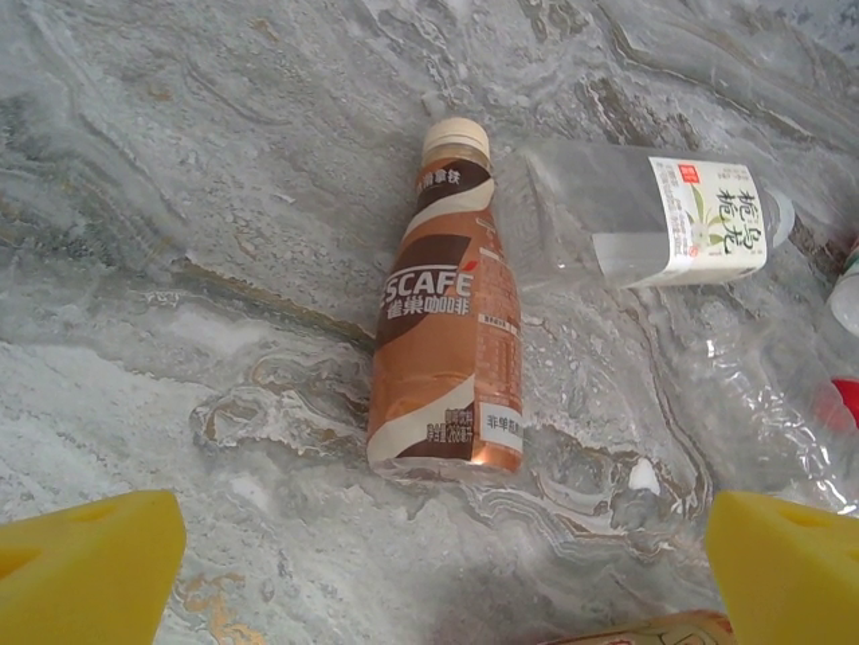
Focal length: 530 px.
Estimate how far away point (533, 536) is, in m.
0.249
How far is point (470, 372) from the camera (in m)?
0.186
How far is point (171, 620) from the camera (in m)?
0.186
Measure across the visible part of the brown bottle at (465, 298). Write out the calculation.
Actual span ≈ 5.4 cm
Edges: (383, 298), (517, 298)
Span in the image = 517 - 383 = 134 px
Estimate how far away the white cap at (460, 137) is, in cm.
24.8
